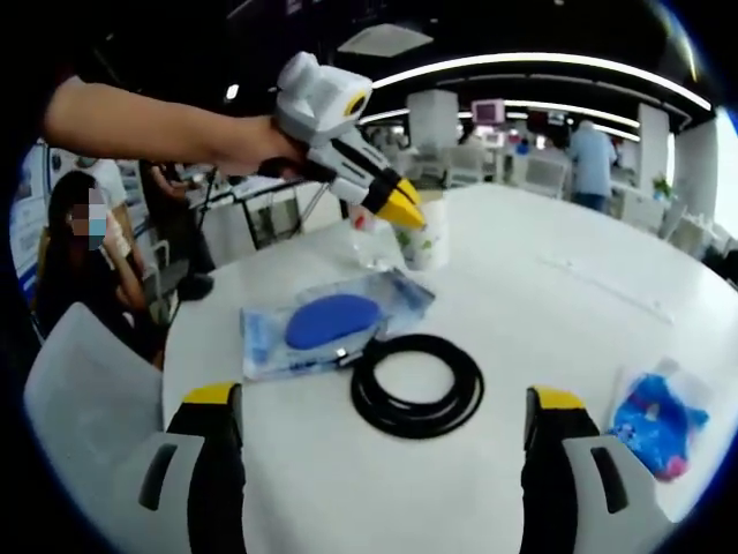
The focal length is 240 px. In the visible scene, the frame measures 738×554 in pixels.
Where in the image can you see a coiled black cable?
[415,384]

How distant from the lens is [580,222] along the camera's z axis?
509 mm

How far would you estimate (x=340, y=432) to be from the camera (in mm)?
163

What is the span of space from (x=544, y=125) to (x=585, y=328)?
3.29 m

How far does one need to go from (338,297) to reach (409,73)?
5.35 m

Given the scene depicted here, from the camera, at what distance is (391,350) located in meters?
0.23

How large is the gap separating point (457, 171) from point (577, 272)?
8.881ft

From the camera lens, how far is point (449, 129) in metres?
4.43

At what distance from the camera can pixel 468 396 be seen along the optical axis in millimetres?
170

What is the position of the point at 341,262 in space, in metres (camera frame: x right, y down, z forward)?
(-0.063, -0.032, 0.412)

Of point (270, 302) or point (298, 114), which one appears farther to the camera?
point (270, 302)

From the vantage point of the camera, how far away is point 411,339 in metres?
0.23

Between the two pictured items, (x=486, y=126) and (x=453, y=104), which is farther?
(x=453, y=104)

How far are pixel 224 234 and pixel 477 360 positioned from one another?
1816mm

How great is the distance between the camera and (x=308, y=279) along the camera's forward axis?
37.2 centimetres

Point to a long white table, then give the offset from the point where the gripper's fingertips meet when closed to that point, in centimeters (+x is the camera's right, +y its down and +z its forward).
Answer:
(507, 289), offset (16.2, -4.5, 17.0)

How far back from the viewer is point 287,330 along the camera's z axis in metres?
0.26

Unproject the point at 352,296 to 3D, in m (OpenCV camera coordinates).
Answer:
(-0.034, 0.018, 0.304)

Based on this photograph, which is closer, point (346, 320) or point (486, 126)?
point (346, 320)

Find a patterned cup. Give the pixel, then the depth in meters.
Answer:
[420, 240], 0.259 meters
